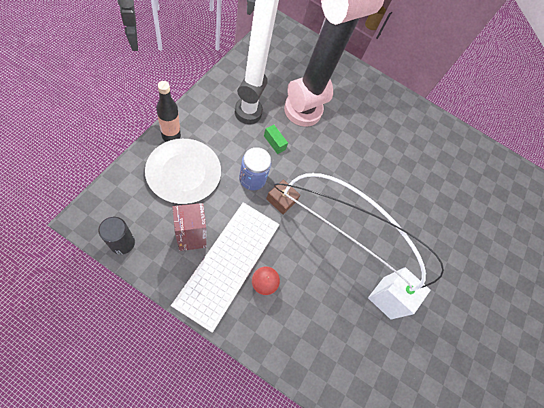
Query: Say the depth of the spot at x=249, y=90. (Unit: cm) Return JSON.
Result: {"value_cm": 107.8}
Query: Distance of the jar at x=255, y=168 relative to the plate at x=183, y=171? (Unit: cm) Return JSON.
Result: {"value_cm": 24.6}
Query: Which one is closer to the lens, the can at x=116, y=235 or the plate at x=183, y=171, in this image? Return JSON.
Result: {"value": "can"}
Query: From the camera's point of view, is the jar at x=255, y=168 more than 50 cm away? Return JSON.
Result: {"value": true}
